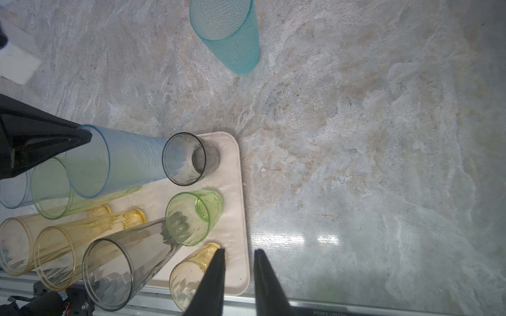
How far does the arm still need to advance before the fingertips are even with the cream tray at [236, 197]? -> Around 195 millimeters.
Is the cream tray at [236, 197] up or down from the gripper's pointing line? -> Down.
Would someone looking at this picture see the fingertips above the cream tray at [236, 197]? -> No.
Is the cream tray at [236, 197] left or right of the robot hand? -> Left.
